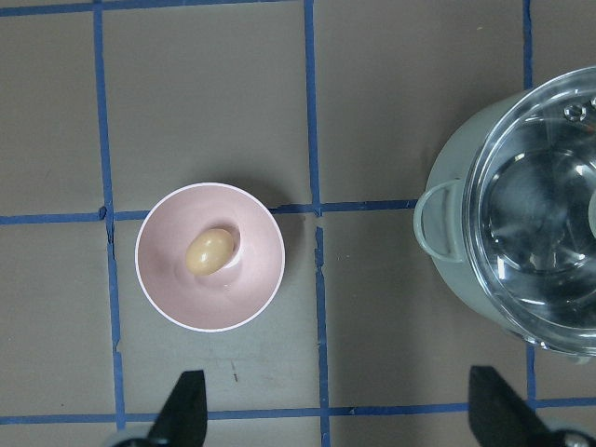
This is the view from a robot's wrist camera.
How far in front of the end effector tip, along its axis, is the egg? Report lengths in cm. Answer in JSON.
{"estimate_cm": 29.5}

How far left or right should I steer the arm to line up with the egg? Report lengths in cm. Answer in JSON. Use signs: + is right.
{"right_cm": -11.0}

